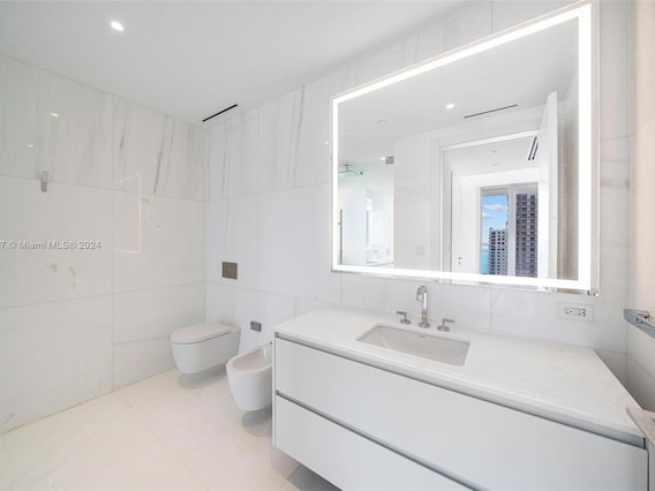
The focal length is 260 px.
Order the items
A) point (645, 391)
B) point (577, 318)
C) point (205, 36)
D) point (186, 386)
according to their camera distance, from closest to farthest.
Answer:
point (645, 391)
point (577, 318)
point (205, 36)
point (186, 386)

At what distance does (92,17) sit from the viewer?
1.37 meters

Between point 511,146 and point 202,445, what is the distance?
7.83 feet

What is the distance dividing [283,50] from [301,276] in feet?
4.86

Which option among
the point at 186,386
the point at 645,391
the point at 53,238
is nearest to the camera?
the point at 645,391

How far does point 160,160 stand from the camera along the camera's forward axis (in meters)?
2.37

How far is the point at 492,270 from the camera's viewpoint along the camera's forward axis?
1.35 metres

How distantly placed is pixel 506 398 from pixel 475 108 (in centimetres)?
132

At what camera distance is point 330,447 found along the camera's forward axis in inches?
47.1

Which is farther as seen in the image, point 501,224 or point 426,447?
point 501,224

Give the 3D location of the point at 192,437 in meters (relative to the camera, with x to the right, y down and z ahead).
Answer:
(-0.86, 1.21, 1.65)

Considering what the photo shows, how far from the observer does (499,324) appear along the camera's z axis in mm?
1296

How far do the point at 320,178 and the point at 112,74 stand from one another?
1.63 meters

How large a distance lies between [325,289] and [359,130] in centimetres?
111

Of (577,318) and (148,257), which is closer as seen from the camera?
(577,318)

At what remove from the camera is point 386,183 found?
1691 millimetres

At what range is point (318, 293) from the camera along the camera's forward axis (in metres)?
1.90

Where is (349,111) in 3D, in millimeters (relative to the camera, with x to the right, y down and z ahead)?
(150, -914, 1804)

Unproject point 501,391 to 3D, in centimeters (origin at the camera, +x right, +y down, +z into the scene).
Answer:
(54, 46, 84)

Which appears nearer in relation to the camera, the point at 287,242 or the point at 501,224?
the point at 501,224

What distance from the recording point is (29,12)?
132 centimetres

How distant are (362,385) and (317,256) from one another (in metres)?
0.98

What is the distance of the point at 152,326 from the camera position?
232cm
